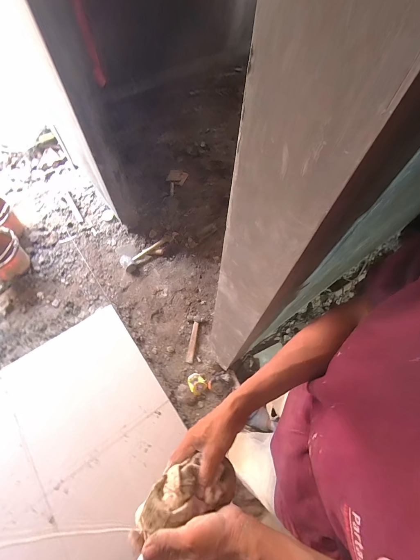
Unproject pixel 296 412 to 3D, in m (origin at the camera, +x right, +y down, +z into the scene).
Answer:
(0.162, 0.248, 0.479)

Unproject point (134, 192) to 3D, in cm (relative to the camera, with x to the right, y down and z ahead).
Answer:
(-52.9, -61.5, 178.8)

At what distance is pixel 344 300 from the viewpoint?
1.581 m

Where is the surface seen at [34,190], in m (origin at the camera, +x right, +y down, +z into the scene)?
(-1.418, -0.718, 2.060)

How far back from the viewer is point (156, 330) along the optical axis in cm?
142.9

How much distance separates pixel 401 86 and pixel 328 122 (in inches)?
2.03

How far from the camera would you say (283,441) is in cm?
48.9

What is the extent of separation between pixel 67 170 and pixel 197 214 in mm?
1254

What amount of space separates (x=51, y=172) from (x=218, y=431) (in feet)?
8.455

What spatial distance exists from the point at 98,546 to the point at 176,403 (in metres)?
0.605

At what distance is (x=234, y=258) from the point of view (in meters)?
0.462

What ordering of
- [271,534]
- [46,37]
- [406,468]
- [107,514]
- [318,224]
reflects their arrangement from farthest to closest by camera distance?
1. [107,514]
2. [46,37]
3. [271,534]
4. [318,224]
5. [406,468]

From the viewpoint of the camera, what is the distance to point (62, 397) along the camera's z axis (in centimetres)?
124.0

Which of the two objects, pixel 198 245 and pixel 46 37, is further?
pixel 198 245

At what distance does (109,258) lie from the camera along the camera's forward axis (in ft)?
5.464

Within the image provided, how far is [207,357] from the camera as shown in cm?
136.5

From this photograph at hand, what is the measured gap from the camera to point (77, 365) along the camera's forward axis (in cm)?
129.9

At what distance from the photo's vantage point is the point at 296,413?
477 mm

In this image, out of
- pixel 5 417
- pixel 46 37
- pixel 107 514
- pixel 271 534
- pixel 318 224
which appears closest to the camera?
pixel 318 224

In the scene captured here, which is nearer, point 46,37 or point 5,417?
point 46,37

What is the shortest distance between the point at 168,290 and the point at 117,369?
507 mm

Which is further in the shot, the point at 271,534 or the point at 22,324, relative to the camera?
the point at 22,324

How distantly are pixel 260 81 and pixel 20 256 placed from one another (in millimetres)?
1916
